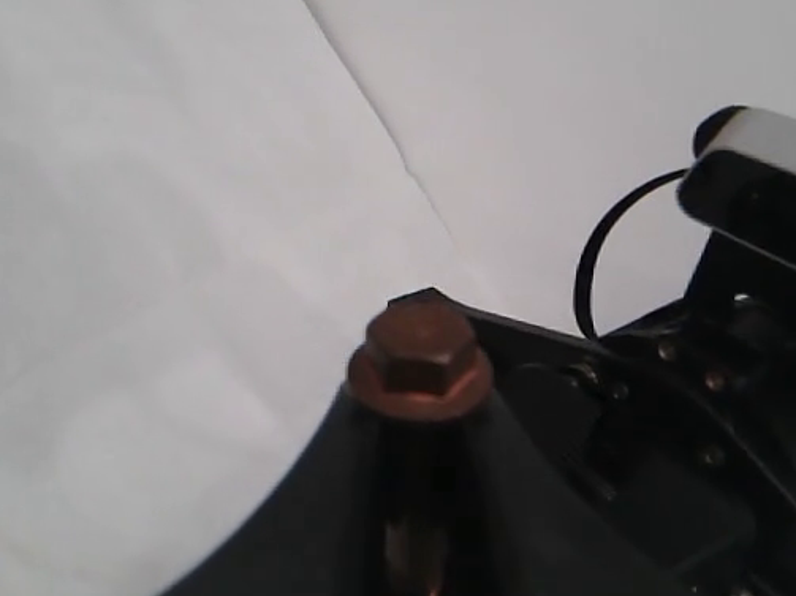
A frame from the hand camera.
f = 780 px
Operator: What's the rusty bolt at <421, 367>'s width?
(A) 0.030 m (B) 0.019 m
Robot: B
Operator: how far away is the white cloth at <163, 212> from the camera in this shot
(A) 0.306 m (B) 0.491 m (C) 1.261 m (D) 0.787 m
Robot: B
